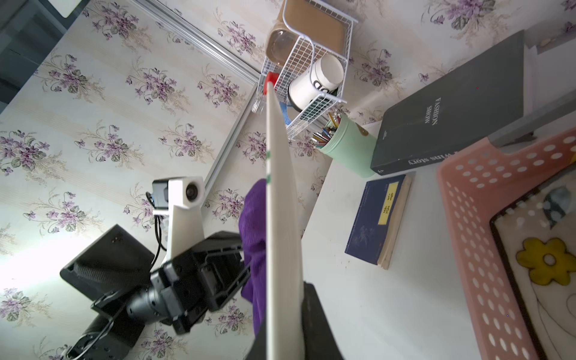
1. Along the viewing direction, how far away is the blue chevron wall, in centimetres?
I can't spot any blue chevron wall.
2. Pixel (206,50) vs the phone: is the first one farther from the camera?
There isn't a phone in this view.
3. How far does pixel (276,265) lie from the point of view of this shot, in centimetres?
It's 7 centimeters away.
4. In this picture, how far from the camera is pixel (413,197), in centimetres?
I'd estimate 41 centimeters.
5. Locate a dark book and estimate the distance from the camera (centimetres).
(452,124), 35 centimeters
